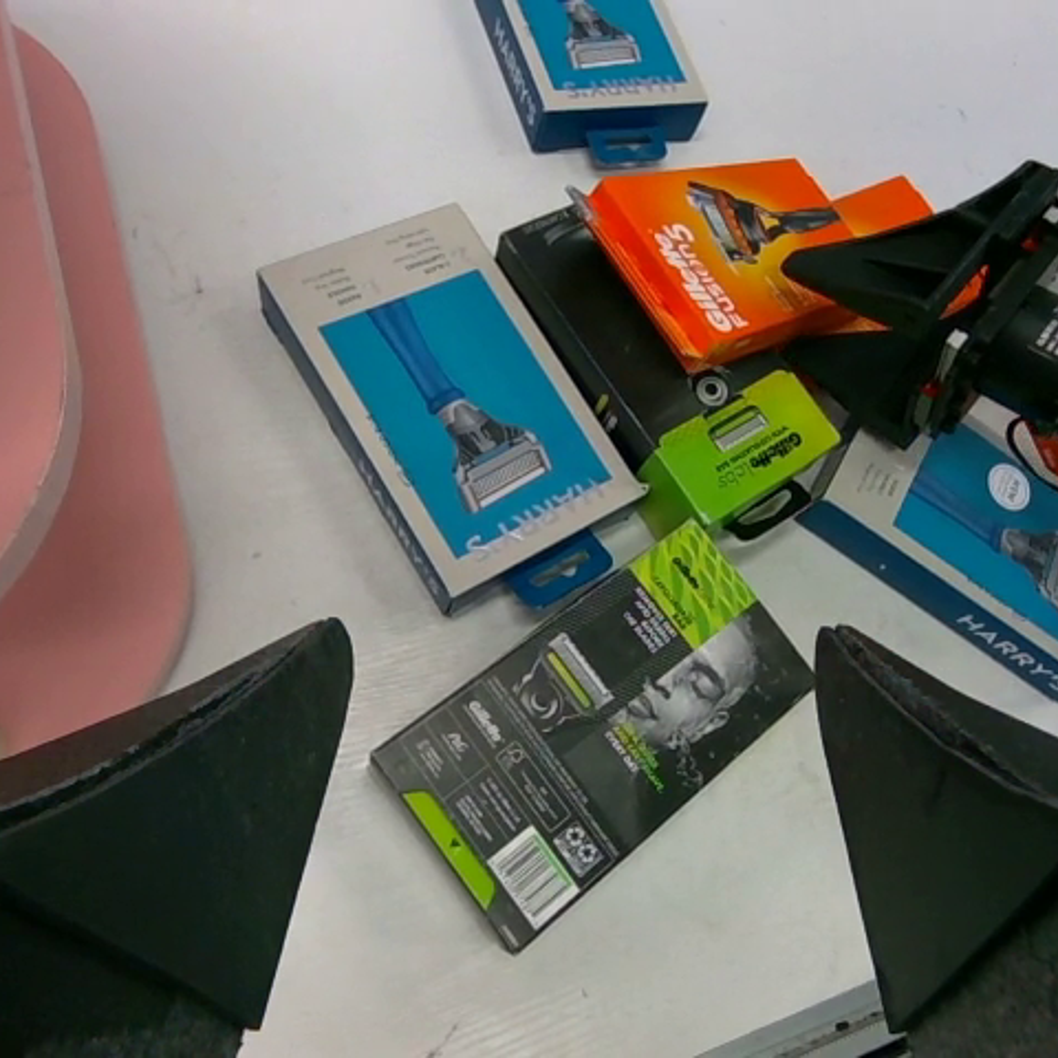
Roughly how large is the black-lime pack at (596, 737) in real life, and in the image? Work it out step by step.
Physical size ≈ 17.7 cm
Edge pixels: (444, 852), (766, 610)
Apparent size = √((766 - 444)² + (852 - 610)²) = 403 px
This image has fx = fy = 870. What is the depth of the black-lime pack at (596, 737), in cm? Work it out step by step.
Depth = focal length × physical size / apparent size = 870 × 17.7 / 403 = 38.2 cm
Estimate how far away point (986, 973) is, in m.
0.083
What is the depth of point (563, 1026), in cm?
37.4
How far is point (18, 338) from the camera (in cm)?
21.6
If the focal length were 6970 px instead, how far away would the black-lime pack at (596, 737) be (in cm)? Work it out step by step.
Depth = focal length × physical size / apparent size = 6970 × 17.7 / 403 = 306.1 cm
